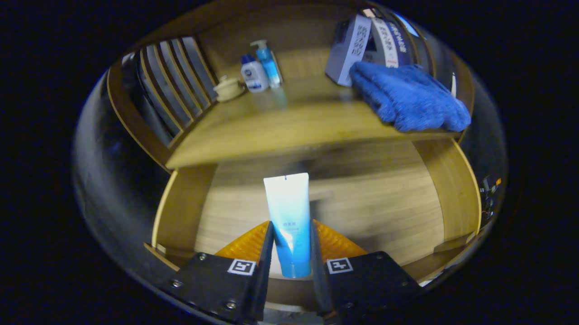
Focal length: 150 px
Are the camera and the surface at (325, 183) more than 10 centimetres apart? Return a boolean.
True

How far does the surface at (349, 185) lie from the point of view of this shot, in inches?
9.2 inches.

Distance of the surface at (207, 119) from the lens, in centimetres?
24.3 centimetres.

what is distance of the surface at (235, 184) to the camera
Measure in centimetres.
28.1 centimetres.

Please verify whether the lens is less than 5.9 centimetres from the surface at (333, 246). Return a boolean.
False

